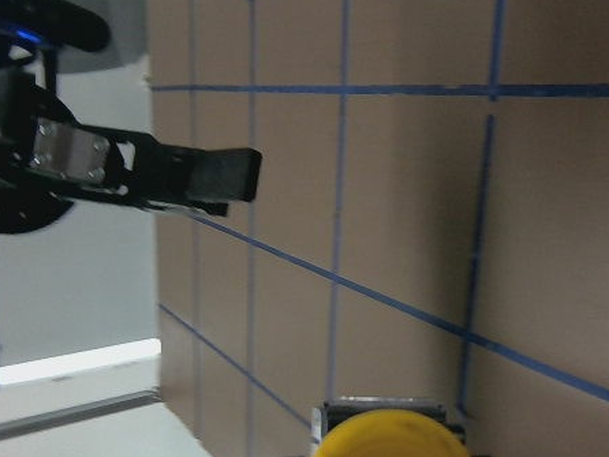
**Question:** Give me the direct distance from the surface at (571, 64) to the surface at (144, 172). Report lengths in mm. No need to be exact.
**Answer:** 361 millimeters

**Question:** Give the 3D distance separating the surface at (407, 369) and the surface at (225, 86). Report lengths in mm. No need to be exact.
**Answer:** 576 millimeters

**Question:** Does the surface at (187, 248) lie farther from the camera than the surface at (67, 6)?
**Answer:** yes

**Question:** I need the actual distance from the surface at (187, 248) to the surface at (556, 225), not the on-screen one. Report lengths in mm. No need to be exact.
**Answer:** 882 millimeters

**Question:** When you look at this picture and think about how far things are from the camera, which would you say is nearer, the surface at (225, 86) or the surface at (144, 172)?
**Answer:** the surface at (144, 172)

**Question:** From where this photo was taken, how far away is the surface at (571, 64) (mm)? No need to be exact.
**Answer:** 506 millimeters

